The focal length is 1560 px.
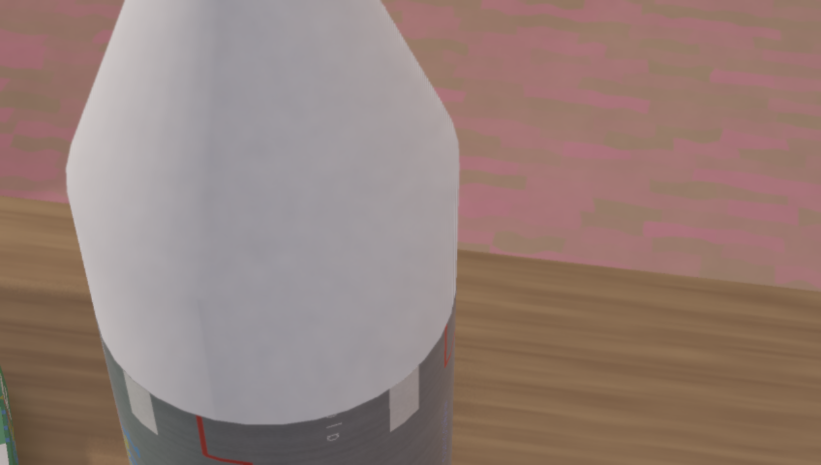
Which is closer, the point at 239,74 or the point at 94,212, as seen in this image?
the point at 239,74

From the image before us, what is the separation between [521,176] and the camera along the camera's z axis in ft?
5.705

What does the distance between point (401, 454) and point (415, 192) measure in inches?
2.73

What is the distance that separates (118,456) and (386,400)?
7.58 inches

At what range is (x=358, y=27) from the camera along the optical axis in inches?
10.60

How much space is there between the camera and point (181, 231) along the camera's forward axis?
27.4cm

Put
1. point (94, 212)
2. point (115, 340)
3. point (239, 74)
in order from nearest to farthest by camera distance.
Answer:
point (239, 74)
point (94, 212)
point (115, 340)

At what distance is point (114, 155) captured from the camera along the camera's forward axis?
278 mm

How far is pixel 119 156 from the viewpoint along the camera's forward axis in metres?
0.277

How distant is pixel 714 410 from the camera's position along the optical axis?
49.1 centimetres

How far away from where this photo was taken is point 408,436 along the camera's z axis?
0.326 m

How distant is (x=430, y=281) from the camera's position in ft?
0.984

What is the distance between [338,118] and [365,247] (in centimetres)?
2.5

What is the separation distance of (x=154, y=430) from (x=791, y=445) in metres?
0.237

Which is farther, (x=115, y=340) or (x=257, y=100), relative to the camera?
(x=115, y=340)

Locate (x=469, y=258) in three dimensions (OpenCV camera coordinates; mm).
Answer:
(20, 9, 536)

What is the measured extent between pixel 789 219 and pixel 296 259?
58.34 inches

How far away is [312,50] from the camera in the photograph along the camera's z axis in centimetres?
26.2

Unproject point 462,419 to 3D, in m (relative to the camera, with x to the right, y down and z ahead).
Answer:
(0.016, 0.059, 0.489)

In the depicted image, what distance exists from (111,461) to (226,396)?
0.194 m

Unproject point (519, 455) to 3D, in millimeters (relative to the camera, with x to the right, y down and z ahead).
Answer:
(33, 69, 480)

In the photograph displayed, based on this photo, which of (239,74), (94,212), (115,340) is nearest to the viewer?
(239,74)
